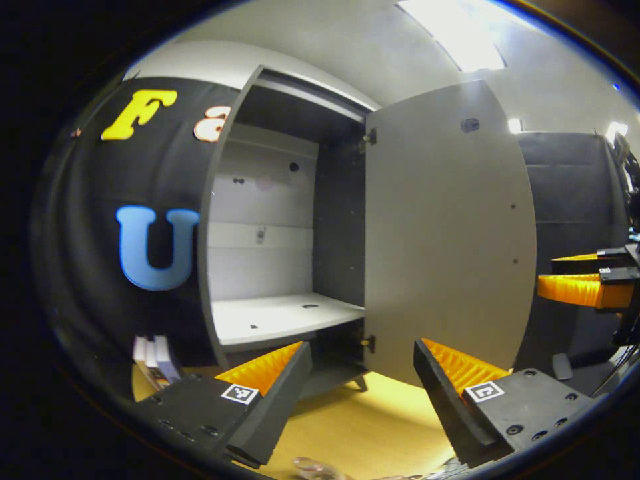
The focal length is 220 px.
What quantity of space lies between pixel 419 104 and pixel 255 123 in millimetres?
500

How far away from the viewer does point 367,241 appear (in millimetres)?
498

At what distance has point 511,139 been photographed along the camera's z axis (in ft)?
0.683

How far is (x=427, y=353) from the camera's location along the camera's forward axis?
0.349ft

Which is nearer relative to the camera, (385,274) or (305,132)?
(385,274)

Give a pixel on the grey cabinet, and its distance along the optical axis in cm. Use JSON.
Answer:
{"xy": [268, 313], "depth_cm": 46.5}

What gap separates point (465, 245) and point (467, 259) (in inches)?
1.14

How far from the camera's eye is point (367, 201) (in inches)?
19.86

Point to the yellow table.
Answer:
(361, 426)

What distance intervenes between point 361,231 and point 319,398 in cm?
57.2

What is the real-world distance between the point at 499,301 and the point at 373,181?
406mm

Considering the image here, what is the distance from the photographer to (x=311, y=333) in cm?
67.8

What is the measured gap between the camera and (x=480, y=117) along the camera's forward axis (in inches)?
9.81

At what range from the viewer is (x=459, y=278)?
0.303 metres

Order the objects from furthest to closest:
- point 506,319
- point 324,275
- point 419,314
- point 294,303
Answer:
point 324,275
point 294,303
point 419,314
point 506,319

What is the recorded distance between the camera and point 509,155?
21.8 centimetres

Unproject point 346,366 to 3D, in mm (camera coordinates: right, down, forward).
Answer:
(54, 386, 480)

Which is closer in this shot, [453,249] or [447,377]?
[447,377]

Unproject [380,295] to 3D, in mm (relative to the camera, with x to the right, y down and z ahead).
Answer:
(134, 143, 454)
